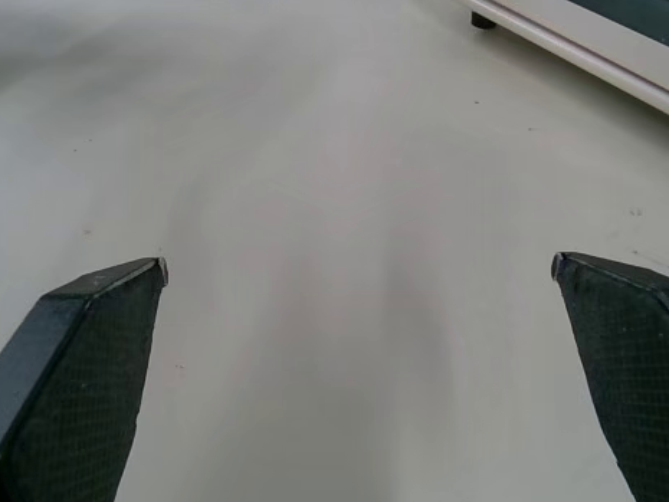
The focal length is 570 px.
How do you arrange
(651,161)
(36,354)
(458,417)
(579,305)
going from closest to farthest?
1. (36,354)
2. (579,305)
3. (458,417)
4. (651,161)

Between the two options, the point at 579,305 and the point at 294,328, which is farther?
the point at 294,328

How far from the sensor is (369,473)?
169 millimetres

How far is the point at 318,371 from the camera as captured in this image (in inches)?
7.55

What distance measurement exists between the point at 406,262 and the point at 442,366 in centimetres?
4.6

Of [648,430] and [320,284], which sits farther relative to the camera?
[320,284]

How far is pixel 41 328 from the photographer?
0.07 metres

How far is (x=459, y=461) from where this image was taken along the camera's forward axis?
17.0cm

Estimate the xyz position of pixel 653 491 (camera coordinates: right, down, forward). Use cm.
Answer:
(4.2, 3.1, 7.3)

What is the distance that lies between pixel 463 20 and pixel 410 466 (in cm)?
28.9

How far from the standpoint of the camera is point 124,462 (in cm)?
8.4

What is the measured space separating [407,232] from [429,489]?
0.335ft

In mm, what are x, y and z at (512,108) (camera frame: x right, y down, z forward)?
(94, -75, 295)

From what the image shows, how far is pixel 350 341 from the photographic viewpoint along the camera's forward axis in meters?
0.20

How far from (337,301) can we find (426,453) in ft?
0.21

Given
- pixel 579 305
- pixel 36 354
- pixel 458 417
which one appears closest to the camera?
pixel 36 354

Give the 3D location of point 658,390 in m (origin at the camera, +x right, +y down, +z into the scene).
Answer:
(0.042, 0.018, 0.072)

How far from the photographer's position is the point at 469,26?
35.4cm

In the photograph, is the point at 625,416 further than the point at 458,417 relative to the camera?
No

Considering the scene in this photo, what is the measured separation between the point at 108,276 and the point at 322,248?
139 mm

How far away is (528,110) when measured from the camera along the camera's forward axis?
11.57 inches

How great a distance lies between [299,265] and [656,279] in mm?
152

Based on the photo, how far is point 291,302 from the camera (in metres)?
0.21
